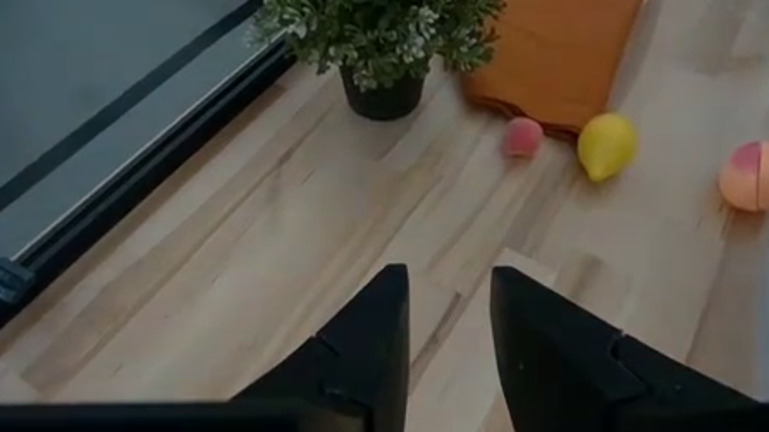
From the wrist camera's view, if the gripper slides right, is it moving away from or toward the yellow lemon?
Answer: toward
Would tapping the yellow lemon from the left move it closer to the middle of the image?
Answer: no
